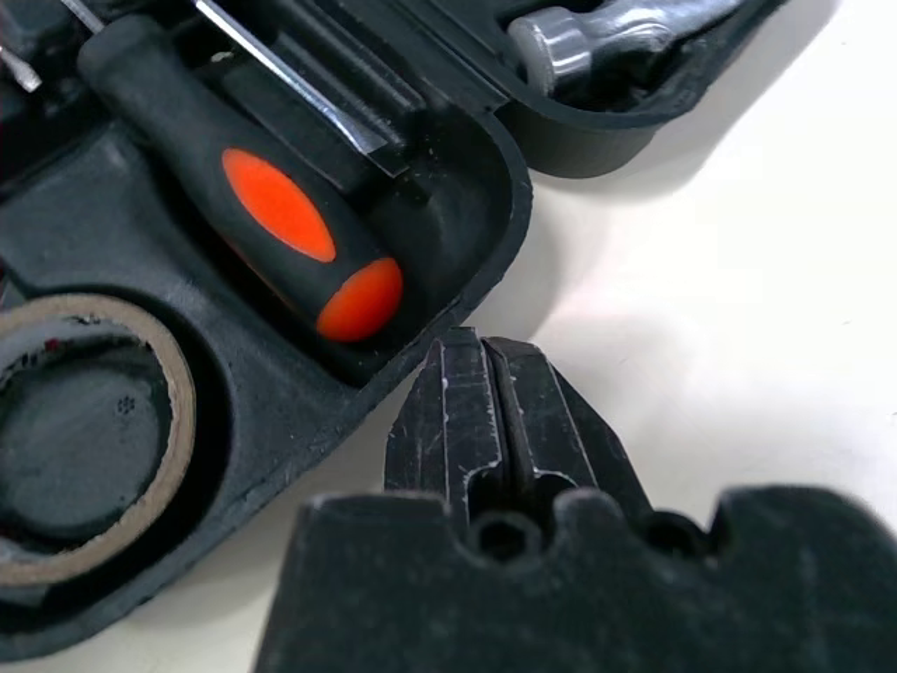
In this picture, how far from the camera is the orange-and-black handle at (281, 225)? 11.7 cm
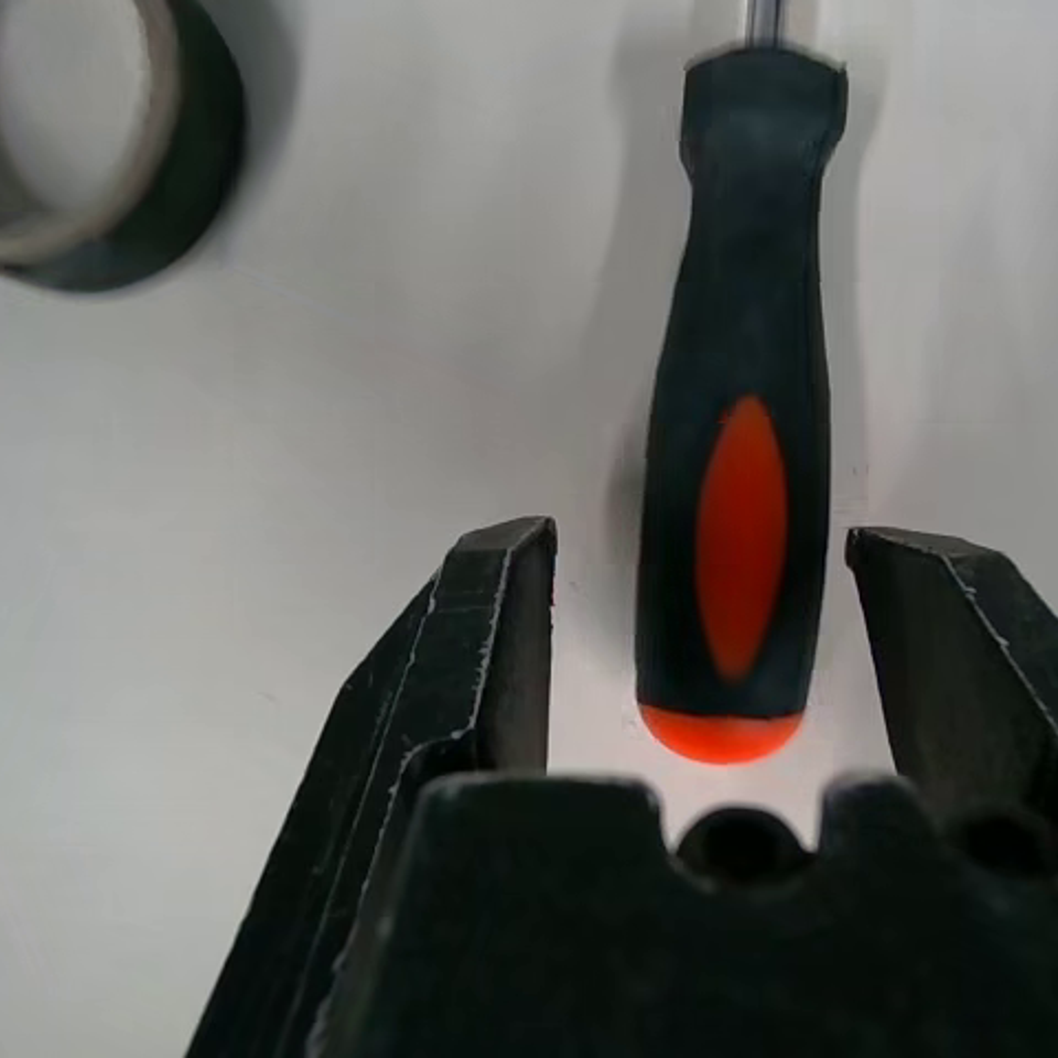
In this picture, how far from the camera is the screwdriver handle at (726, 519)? 10.9 cm
